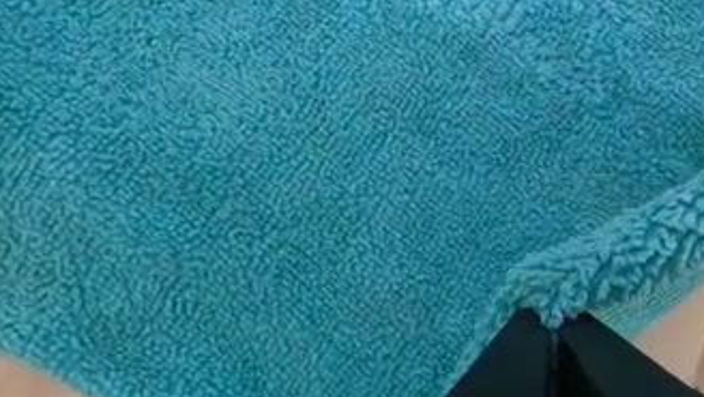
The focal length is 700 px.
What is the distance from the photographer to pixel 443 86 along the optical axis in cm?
18.1

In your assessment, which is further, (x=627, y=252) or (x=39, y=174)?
(x=39, y=174)

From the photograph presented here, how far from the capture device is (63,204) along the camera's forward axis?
179mm

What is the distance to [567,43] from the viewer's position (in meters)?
0.180

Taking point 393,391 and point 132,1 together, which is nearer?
point 393,391

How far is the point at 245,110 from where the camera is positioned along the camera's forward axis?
18.4 centimetres

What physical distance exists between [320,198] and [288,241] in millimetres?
13

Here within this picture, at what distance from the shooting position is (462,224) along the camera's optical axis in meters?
0.174

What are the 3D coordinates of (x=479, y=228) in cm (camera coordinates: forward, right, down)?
(17.4, 3.3, 0.8)

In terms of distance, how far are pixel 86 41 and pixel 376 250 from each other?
0.292 ft

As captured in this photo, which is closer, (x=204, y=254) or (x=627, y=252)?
(x=627, y=252)

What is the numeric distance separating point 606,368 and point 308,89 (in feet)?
0.406

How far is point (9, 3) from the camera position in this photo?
0.619ft

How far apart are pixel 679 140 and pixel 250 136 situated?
11.1cm

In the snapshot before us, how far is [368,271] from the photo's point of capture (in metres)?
0.174

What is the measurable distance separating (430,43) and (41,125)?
0.097m

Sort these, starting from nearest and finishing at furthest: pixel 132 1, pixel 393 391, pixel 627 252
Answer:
pixel 627 252
pixel 393 391
pixel 132 1

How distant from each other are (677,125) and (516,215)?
50 millimetres

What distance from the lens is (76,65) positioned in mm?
187

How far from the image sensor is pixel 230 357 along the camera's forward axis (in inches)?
6.74

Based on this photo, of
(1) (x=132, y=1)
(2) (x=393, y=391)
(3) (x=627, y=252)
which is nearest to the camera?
(3) (x=627, y=252)

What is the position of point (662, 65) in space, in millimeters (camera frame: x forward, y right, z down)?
(176, 83, -36)

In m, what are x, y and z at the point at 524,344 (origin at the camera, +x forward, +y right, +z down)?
(0.087, 0.022, 0.019)
